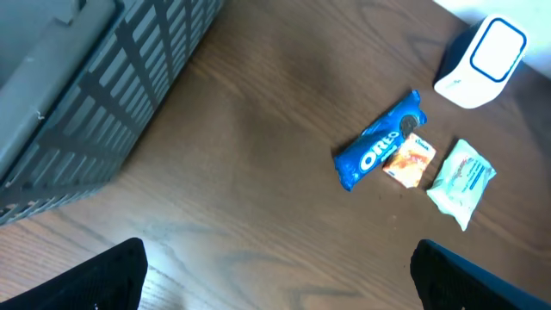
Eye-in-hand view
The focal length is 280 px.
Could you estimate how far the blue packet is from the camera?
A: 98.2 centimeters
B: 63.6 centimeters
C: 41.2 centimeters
C
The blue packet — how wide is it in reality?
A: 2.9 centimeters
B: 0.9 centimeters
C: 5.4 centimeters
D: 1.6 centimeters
C
